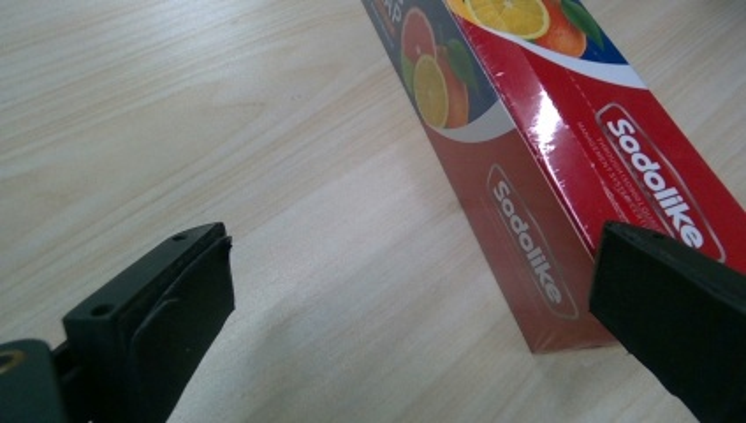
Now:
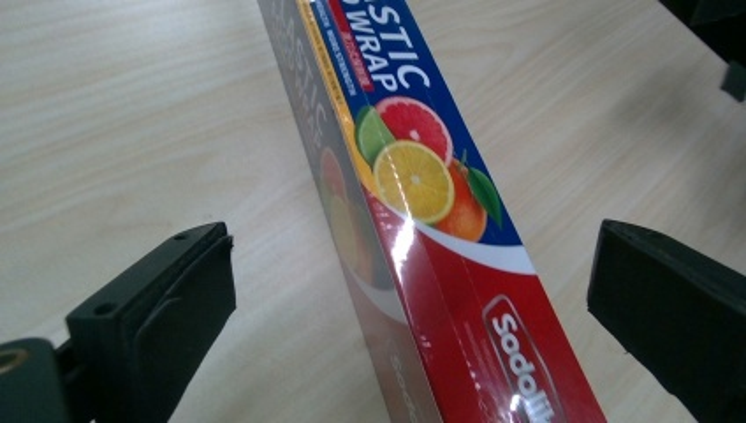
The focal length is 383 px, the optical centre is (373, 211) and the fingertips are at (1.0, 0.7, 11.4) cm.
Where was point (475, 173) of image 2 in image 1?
[569, 3]
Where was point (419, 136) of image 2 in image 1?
out of view
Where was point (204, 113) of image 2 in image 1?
[285, 15]
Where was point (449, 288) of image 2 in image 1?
[555, 92]
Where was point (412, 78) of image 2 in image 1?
out of view
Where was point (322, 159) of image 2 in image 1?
[404, 28]
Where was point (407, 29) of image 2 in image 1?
out of view
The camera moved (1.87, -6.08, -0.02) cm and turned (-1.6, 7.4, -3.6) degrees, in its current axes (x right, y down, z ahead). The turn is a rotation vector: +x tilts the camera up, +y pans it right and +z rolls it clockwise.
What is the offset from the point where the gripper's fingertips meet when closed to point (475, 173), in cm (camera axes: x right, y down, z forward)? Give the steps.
Match in image 1: (569, 3)
Lens distortion: small
Without the rotation = (569, 3) rotated by (1.6, -7.4, 3.6) degrees = (525, 12)
Disparity in y = 12 - 173 = -161 px
Pixels from centre = 12 - 211 = -199 px
Depth = (focal length × move down - pixels from centre × move ahead) / disparity = (383 × (-6.08) - (-199) × (-0.02)) / (-161) = (-2328.64 - 3.98) / (-161) = -2332.62 / (-161) = 14.5 cm
Right of the camera = (x - centre x) × depth / focal length = (475 - 373) × 14.5 / 383 = 3.9 cm
Down from the camera = (y - centre y) × depth / focal length = (173 - 211) × 14.5 / 383 = -1.4 cm
Offset = (right, down, depth) - fingertips = (3.9, -1.4, 14.5) - (1.0, 0.7, 11.4) = (2.9, -2.1, 3.1) cm
Between the fingers? no
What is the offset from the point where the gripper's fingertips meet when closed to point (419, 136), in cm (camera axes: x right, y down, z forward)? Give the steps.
Match in image 1: out of view, so can't triangulate
Depth by eye ≈ 14.1 cm
Right of the camera = (x - centre x) × depth / focal length = (419 - 373) × 14.1 / 383 = 1.7 cm
Down from the camera = (y - centre y) × depth / focal length = (136 - 211) × 14.1 / 383 = -2.8 cm
Offset = (right, down, depth) - fingertips = (1.7, -2.8, 14.1) - (1.0, 0.7, 11.4) = (0.7, -3.5, 2.7) cm
Between the fingers? no
